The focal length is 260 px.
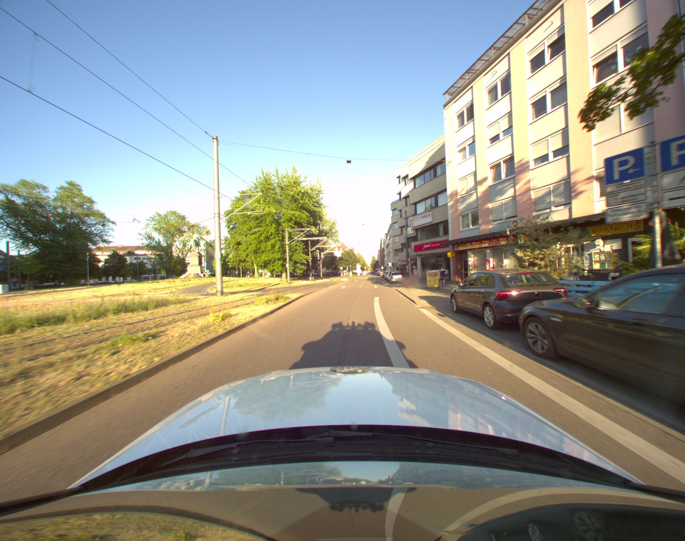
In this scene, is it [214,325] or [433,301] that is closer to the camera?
[214,325]

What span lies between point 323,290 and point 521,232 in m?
15.9

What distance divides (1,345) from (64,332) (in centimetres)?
117

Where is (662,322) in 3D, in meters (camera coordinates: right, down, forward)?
(3.13, 0.53, 2.54)

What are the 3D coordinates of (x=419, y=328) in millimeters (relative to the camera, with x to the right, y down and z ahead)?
(1922, 1560, 6787)

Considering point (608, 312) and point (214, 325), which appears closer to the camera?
point (608, 312)

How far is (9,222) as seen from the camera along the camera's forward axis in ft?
145

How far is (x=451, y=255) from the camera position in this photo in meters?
23.3

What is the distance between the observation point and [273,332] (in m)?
6.60

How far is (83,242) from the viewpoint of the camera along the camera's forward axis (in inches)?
1934

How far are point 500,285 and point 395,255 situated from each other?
2817 inches

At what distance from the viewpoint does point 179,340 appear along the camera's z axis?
5661 mm

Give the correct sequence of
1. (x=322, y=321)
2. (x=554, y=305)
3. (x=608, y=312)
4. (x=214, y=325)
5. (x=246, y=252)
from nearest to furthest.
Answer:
(x=608, y=312) → (x=554, y=305) → (x=214, y=325) → (x=322, y=321) → (x=246, y=252)

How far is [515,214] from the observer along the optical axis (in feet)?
58.7

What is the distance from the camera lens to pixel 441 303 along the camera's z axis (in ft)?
37.0

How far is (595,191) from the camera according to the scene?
13417 mm

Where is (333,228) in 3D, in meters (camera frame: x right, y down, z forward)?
(-4.13, -11.58, 74.00)

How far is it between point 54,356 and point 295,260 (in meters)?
33.1

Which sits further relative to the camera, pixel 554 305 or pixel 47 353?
pixel 47 353

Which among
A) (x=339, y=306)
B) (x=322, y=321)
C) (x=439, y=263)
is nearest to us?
(x=322, y=321)

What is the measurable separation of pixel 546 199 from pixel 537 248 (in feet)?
36.7

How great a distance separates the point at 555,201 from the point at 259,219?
31422 mm

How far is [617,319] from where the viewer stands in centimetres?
295
